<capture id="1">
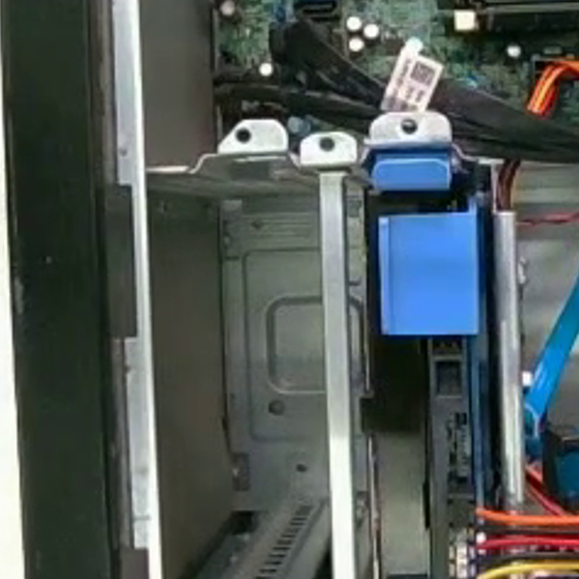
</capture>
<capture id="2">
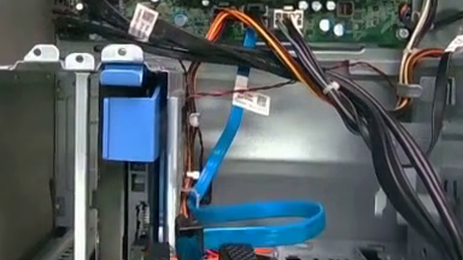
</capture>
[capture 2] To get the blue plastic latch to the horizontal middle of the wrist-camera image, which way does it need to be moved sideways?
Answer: right
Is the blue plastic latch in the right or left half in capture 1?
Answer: right
